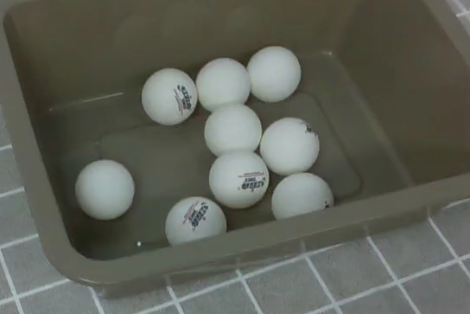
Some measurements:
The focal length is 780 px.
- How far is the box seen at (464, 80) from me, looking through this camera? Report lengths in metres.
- About 0.511 m.
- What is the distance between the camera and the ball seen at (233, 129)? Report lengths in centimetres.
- About 53.9 cm.
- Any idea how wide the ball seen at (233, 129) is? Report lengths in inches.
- About 1.6 in.
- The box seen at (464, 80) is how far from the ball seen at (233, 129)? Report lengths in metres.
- About 0.151 m.
